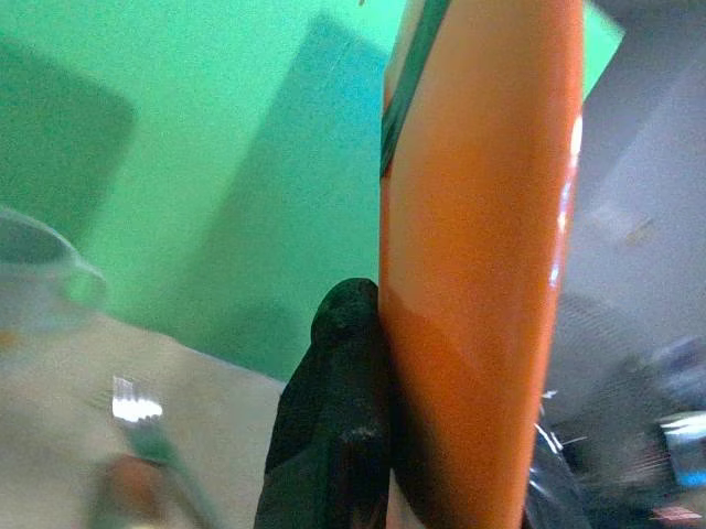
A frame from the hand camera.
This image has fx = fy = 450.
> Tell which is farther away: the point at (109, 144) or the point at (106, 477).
point at (109, 144)
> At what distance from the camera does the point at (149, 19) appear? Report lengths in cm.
32.2
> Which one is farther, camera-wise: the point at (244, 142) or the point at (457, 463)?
point at (244, 142)
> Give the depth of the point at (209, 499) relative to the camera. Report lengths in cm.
27.6
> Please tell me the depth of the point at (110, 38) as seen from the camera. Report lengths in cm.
31.9
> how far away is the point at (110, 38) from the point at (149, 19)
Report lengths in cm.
3.1
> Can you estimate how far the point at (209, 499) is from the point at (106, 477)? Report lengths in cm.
6.1
